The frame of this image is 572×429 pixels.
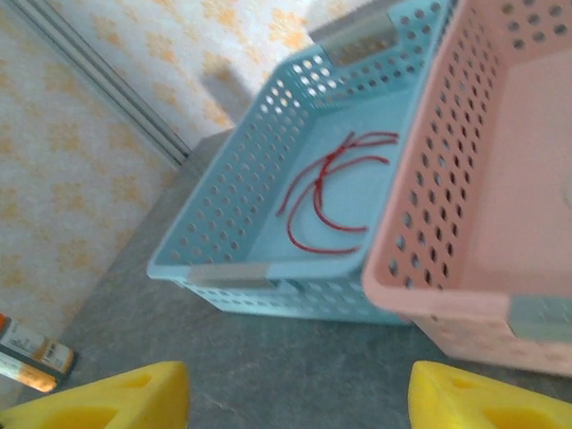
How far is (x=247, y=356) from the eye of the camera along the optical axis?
0.32 m

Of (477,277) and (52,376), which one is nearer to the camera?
(477,277)

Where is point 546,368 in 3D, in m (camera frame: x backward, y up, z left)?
(-0.184, -0.071, -0.120)

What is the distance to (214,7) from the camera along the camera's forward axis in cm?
52.3

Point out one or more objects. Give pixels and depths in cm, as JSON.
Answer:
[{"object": "pink basket", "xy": [431, 187], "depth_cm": 23.9}, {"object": "blue basket", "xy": [241, 208], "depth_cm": 40.8}]

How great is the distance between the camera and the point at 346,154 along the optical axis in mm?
420

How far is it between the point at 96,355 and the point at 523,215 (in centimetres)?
45.1

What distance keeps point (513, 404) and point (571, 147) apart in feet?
0.83

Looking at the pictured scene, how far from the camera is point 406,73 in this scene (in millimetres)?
417

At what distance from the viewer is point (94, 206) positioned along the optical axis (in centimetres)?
68.7

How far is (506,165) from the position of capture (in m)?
0.28

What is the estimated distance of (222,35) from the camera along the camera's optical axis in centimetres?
55.0

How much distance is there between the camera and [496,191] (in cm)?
27.5

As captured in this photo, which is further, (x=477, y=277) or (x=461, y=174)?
(x=461, y=174)

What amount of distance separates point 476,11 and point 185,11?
0.37 metres

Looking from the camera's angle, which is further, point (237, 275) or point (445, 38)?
point (445, 38)

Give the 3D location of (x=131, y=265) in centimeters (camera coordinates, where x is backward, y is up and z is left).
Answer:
(-57.1, -7.1, 21.2)

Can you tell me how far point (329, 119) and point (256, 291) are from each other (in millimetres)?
269
